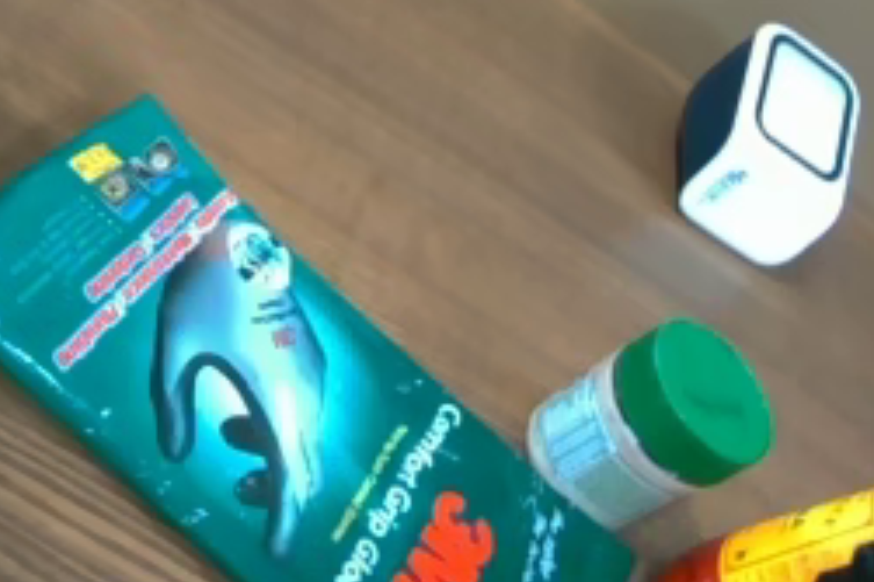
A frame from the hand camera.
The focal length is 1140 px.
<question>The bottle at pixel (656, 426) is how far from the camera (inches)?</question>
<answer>approximately 17.5 in</answer>
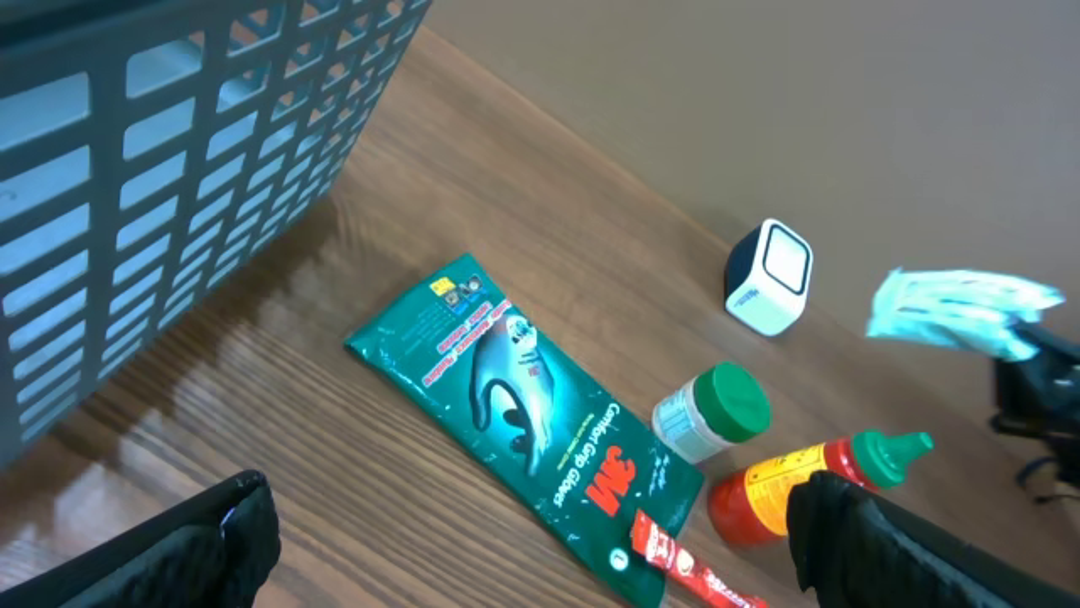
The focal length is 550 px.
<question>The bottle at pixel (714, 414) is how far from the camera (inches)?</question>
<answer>approximately 17.5 in</answer>
